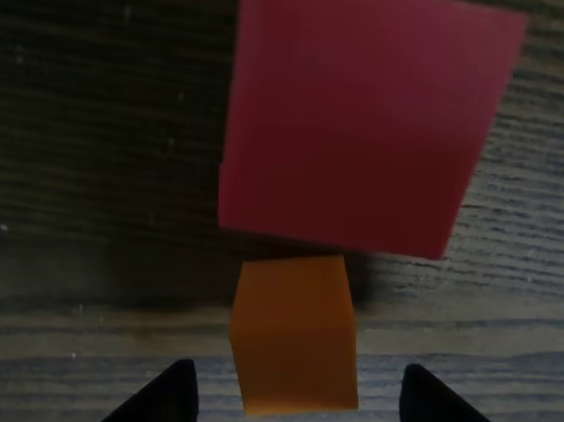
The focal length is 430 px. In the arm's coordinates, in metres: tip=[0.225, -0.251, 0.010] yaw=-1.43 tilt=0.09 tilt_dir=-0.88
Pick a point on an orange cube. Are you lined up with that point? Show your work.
Orange cube: pixel (295, 332)
Where the gripper would land: (294, 388)
Offset right in the picture ≈ 0.000 m
Offset up in the picture ≈ 0.019 m
Picture right, in the arm's axes = (cos(yaw), sin(yaw)) = (cos(-1.43), sin(-1.43)) = (0.140, -0.990)
Picture up, in the arm's axes = (-sin(yaw), cos(yaw)) = (0.990, 0.140)
Move = offset right × picture right + offset up × picture up = 0.000 × (0.140, -0.990) + 0.019 × (0.990, 0.140) = (0.019, 0.003) m
New position = tip + move = (0.225, -0.251) + (0.019, 0.003) = (0.244, -0.248) m
Distance to move = √(0.019² + 0.003²) = 0.019 m
Lined up (within 0.02 m)? 0.019 < 0.02, so yes
